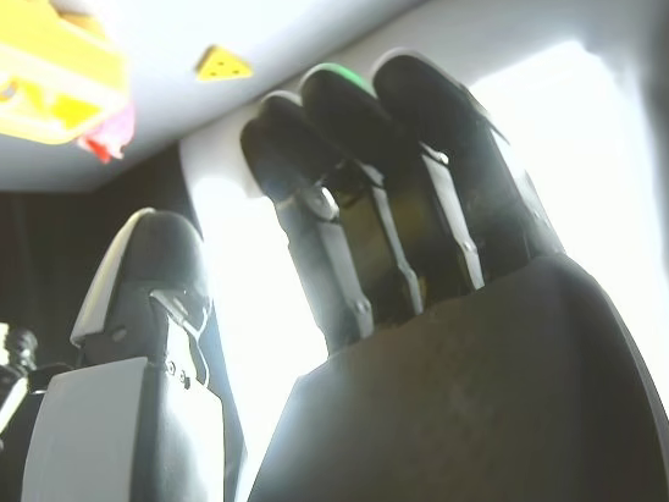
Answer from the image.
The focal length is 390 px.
What is the distance between the camera and the point at column 360, row 48? A rough figure will do. Reply in plain English.
=> 0.38 m from the camera.
Tell me which of the point at column 237, row 271 and the point at column 137, row 187 is more distant from the lens. Reply in plain English.
=> The point at column 137, row 187 is farther.
Can you tell how far the point at column 558, row 199 is from the camera? A rough figure will do. Reply in plain English.
=> 0.27 m or so.
Compared to the point at column 465, row 37, how much farther from the lens is the point at column 232, row 121? A rough figure will do. Reply in plain English.
=> My estimate is 0.19 m.
Find the distance between the point at column 465, row 37 and the point at column 4, row 136. A rough figure will do. Reply in plain English.
=> About 0.50 m.
please estimate depth for the point at column 4, row 136
A rough figure will do. Reply in plain English.
=> Roughly 0.46 m from the viewpoint.
Tell me how far it is between the point at column 558, row 199 and the point at column 360, row 48. A rough figure will do. Reply in plain English.
=> About 0.24 m apart.
